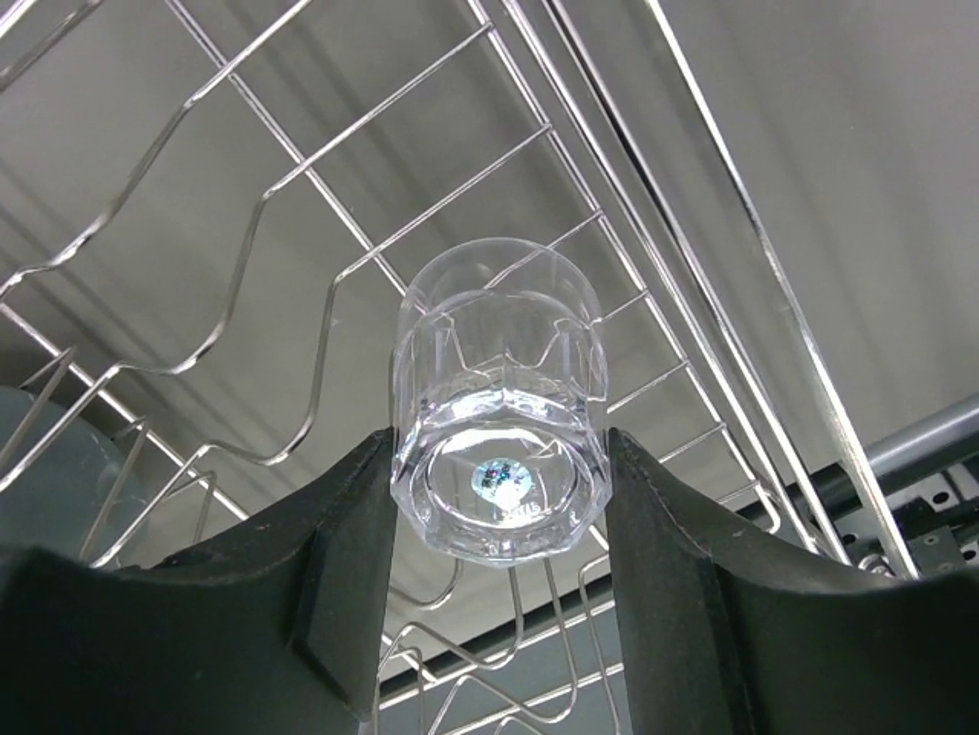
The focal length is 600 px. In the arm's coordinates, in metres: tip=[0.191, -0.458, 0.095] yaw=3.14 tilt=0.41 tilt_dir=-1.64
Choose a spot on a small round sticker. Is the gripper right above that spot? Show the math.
Small round sticker: pixel (500, 481)
Where the gripper would land: (501, 445)
Error right in the picture ≈ -0.001 m
Error up in the picture ≈ 0.001 m
Picture right, in the arm's axes = (cos(yaw), sin(yaw)) = (cos(3.14), sin(3.14)) = (-1.000, 0.002)
Picture up, in the arm's axes = (-sin(yaw), cos(yaw)) = (-0.002, -1.000)
Move = error right · picture right + error up · picture up = -0.001 · (-1.000, 0.002) + 0.001 · (-0.002, -1.000) = (0.001, -0.001) m
Goal = tip + move = (0.191, -0.458) + (0.001, -0.001) = (0.192, -0.459) m
Length of the move = √(0.001² + (-0.001)²) = 0.001 m
Lined up (within 0.02 m)? 0.001 < 0.02, so yes
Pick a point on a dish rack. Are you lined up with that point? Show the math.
Dish rack: pixel (536, 46)
Where the gripper would land: (501, 445)
Error right in the picture ≈ 0.013 m
Error up in the picture ≈ 0.090 m
Picture right, in the arm's axes = (cos(yaw), sin(yaw)) = (cos(3.14), sin(3.14)) = (-1.000, 0.002)
Picture up, in the arm's axes = (-sin(yaw), cos(yaw)) = (-0.002, -1.000)
Move = error right · picture right + error up · picture up = 0.013 · (-1.000, 0.002) + 0.090 · (-0.002, -1.000) = (-0.013, -0.090) m
Goal = tip + move = (0.191, -0.458) + (-0.013, -0.090) = (0.178, -0.548) m
Length of the move = √((-0.013)² + (-0.090)²) = 0.091 m
Lined up (within 0.02 m)? 0.091 ≥ 0.02, so no
